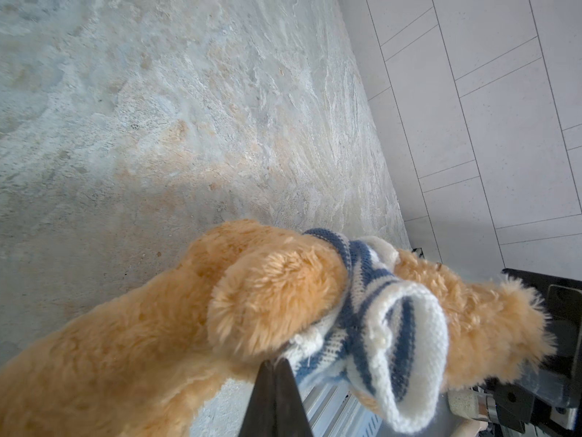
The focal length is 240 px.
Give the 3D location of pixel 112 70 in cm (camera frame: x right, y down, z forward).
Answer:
(-15.7, -12.1, 21.0)

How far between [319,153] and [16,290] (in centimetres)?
39.5

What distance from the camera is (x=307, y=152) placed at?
1.333ft

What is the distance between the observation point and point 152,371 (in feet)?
0.321

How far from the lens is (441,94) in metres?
0.623

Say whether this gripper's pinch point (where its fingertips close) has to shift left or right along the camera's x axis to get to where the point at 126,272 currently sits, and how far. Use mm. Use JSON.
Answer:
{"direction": "left", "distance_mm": 124}

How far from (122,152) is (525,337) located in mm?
309

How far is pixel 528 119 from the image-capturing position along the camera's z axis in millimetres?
552

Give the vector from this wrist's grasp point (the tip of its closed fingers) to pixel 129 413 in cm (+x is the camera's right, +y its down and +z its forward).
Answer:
(-6.0, 2.0, 0.3)

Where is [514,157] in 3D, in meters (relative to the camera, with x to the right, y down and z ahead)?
(0.485, -0.122, 0.577)

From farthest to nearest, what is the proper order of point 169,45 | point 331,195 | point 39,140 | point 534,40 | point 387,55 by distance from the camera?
1. point 387,55
2. point 534,40
3. point 331,195
4. point 169,45
5. point 39,140

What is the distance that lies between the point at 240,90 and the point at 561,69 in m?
0.614

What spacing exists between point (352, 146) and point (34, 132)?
488mm

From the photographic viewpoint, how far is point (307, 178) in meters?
0.391

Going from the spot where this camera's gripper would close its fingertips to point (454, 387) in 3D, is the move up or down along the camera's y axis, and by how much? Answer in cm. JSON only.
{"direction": "down", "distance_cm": 3.6}

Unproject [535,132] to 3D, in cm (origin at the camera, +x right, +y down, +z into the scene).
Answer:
(50.1, -16.4, 54.9)

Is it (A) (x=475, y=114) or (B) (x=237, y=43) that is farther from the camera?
(A) (x=475, y=114)

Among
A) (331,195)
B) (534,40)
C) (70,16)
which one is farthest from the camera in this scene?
(534,40)

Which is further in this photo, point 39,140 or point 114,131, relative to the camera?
point 114,131

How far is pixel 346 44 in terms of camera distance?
0.632 metres

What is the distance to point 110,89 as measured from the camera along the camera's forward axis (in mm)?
205

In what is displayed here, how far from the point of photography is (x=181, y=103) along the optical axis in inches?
9.99

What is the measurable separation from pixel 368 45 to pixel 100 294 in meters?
0.776

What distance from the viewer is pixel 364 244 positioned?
0.130m

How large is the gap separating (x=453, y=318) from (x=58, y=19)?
1.134 ft

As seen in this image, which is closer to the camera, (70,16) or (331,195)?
(70,16)

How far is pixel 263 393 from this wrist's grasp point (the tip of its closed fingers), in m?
0.021
